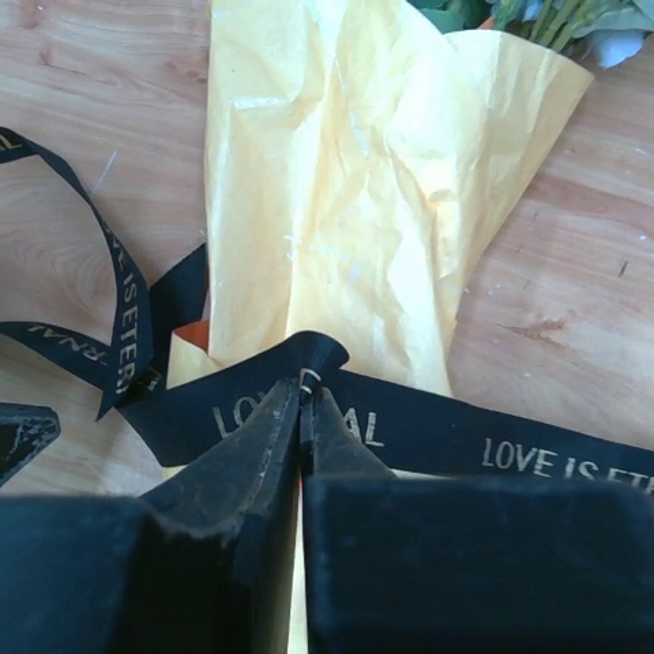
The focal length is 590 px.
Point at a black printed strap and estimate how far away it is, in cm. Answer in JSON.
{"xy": [433, 435], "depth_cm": 19.4}
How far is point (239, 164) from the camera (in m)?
0.190
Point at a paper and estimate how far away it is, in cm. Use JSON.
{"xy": [384, 123], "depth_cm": 17.8}
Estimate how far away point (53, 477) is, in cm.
24.3
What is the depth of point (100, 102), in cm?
27.0
